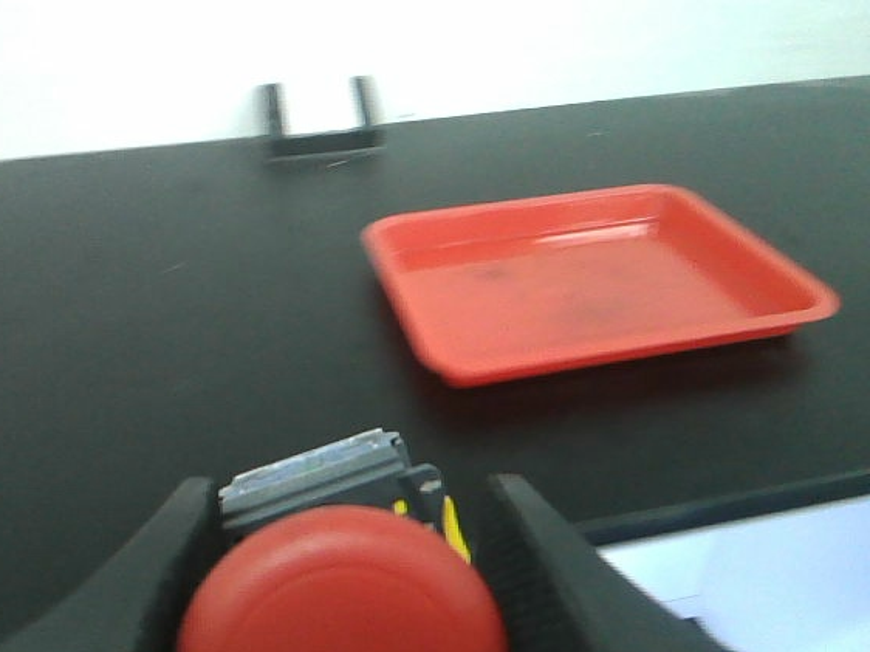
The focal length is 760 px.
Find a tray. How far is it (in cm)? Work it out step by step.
Position in the image: (524, 287)
Edges: (393, 305), (781, 254)
Size in pixels = √((781 − 393)² + (305 − 254)²) = 391 px
Real size ≈ 33.4 cm
Distance = focal length × real size / size in pixels = 760 × 33.4 / 391 = 64.9 cm
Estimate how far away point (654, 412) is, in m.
0.538
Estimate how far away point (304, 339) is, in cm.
63.2
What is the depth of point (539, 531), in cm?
9.7
